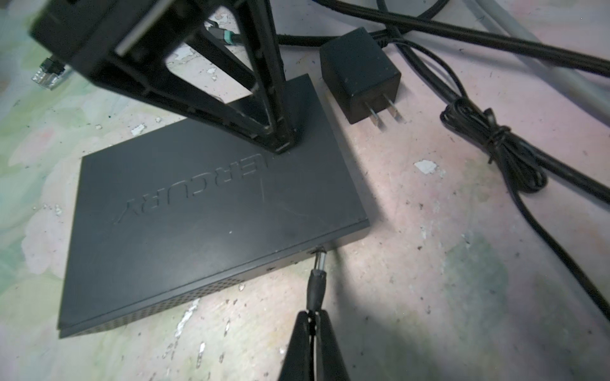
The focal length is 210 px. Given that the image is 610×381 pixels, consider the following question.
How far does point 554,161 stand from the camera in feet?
0.372

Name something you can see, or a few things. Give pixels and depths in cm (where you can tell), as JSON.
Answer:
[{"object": "switch", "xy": [211, 204], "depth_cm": 11.9}, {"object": "black barrel plug", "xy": [316, 283]}, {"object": "black power adapter", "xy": [360, 74], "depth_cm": 13.3}, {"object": "port", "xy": [314, 251], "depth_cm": 11.1}]

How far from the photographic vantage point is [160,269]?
10.9 cm

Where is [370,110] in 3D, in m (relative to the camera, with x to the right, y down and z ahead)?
(0.038, -0.052, 0.135)

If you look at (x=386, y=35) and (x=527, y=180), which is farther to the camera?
(x=386, y=35)

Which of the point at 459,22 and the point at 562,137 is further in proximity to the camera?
the point at 459,22

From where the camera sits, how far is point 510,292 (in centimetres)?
10.6

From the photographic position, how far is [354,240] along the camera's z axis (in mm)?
121

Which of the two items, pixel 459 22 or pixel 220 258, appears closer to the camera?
pixel 220 258

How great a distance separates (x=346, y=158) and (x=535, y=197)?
0.349ft

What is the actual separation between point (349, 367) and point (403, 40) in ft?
0.653

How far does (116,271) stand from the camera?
11.1 centimetres

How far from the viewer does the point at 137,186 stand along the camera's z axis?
0.130 m

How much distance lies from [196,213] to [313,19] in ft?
0.625

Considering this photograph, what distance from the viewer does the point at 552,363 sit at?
3.72 inches

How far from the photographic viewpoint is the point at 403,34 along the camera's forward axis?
0.174 m

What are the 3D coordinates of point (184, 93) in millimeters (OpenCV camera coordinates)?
(-48, -38, 82)

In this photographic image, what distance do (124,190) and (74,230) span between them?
0.033 metres
